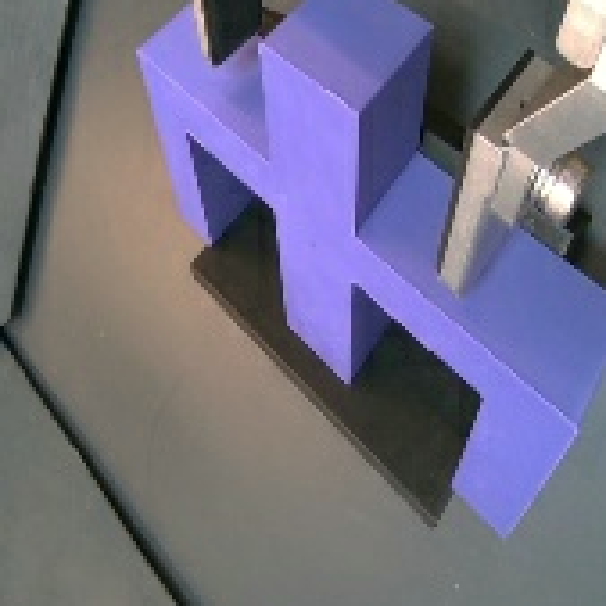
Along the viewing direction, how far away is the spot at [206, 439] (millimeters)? 291
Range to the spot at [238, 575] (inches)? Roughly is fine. 11
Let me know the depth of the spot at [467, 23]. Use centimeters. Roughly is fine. 19
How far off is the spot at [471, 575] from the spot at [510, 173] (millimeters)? 153
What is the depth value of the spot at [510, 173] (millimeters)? 107
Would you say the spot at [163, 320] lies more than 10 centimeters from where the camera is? yes
